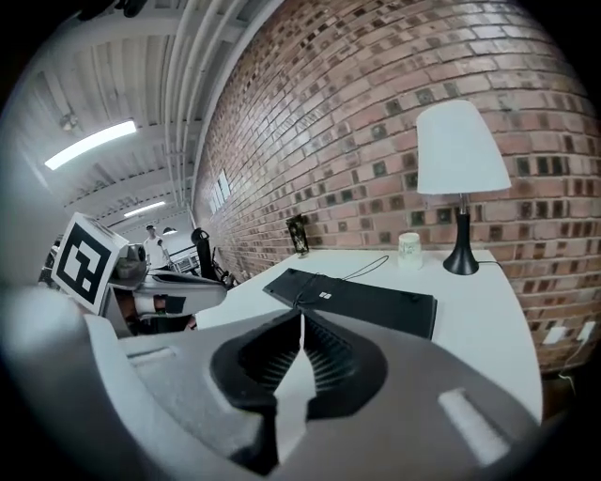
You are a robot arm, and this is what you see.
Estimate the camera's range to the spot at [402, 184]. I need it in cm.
37.8 cm.
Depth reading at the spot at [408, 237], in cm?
32.2 cm.
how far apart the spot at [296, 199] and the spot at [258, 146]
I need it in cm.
46.6 cm.
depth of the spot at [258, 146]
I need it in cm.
79.7 cm.
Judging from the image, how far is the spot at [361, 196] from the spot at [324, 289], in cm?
36.0 cm.
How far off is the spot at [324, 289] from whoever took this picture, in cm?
33.2 cm.
